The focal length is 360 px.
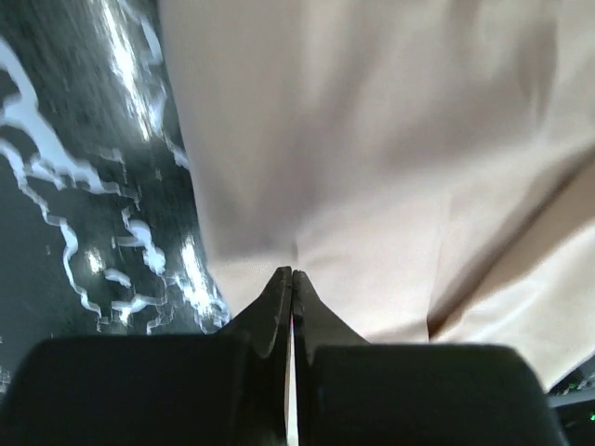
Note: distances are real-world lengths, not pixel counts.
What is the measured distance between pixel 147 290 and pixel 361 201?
10.2 centimetres

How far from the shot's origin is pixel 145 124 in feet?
0.355

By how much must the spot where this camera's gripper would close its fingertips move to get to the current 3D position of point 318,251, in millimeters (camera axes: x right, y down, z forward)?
(11, -8, 12)

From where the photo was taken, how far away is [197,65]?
0.099 metres

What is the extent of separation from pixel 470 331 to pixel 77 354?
25.5 cm

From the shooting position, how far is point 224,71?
102mm

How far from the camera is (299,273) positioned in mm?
138

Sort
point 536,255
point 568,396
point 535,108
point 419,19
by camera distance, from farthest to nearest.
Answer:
point 568,396
point 536,255
point 535,108
point 419,19

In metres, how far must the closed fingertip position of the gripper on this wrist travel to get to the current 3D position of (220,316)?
0.061

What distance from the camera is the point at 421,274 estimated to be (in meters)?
0.188

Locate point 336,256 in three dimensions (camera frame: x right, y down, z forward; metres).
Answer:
(0.017, 0.014, 0.166)

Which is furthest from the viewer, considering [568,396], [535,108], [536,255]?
[568,396]

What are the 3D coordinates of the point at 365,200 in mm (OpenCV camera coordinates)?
(27, -10, 145)

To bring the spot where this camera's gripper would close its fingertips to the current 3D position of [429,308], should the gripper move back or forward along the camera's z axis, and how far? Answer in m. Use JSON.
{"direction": "forward", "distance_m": 0.065}

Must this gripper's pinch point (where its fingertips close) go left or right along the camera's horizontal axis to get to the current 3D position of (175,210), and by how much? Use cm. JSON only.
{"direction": "left", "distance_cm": 4.4}

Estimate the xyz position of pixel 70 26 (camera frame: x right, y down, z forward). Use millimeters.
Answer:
(-56, -49, 87)

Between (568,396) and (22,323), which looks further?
(568,396)

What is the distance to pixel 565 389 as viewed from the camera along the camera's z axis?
0.427 metres

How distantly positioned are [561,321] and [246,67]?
0.253 m

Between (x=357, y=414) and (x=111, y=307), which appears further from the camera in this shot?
(x=111, y=307)

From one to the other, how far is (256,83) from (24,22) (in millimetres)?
57

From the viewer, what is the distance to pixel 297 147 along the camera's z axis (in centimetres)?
12.3

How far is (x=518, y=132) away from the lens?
13.5 cm

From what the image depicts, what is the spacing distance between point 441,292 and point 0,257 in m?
0.207

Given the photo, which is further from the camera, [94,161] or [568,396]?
[568,396]

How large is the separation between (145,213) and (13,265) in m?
0.058

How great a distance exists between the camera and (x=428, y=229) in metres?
0.165
